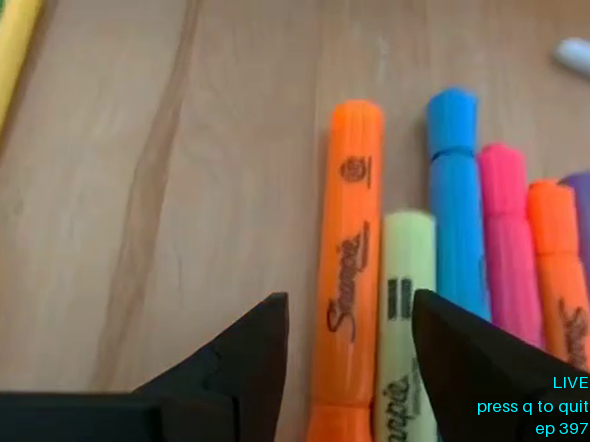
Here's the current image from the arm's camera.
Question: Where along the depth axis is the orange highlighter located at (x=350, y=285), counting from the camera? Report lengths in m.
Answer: 0.112 m

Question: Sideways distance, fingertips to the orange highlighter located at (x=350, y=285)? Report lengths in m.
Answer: right: 0.001 m

